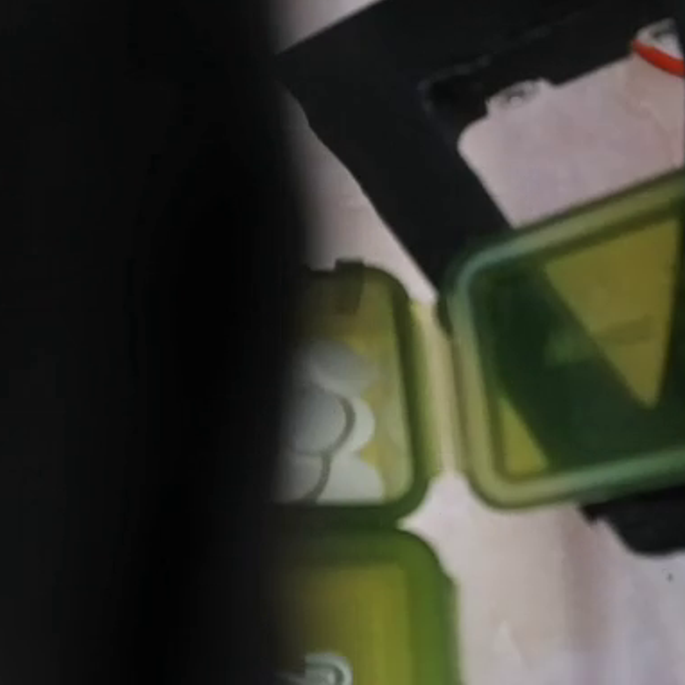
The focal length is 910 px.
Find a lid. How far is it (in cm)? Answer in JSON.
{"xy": [370, 594], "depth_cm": 7.7}
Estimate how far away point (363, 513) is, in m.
0.08
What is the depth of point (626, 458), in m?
0.08
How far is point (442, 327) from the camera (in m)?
0.10
